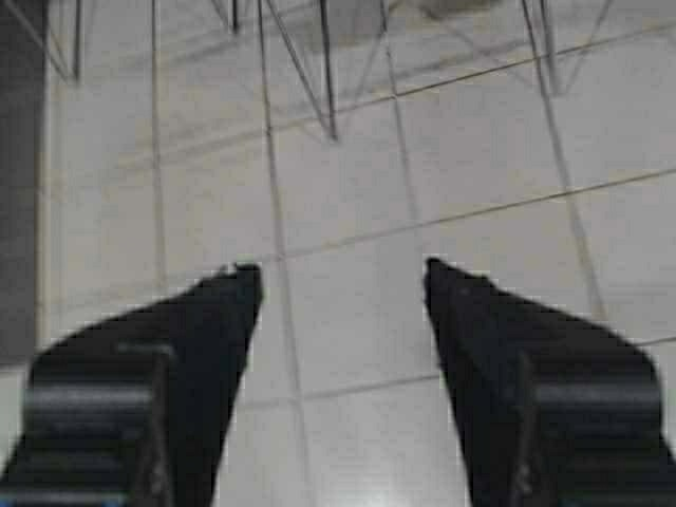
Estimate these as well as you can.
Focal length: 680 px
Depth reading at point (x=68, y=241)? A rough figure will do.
About 1.5 meters
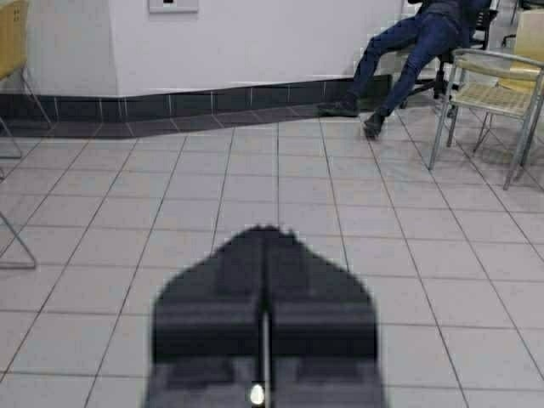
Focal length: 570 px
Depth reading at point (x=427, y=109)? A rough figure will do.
About 3.7 meters
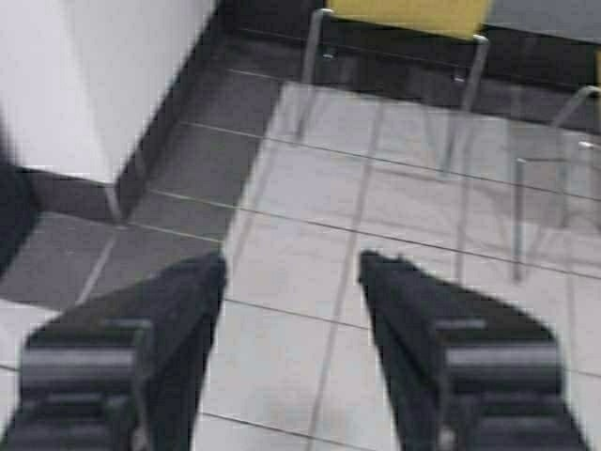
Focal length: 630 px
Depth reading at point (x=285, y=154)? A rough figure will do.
About 1.8 meters
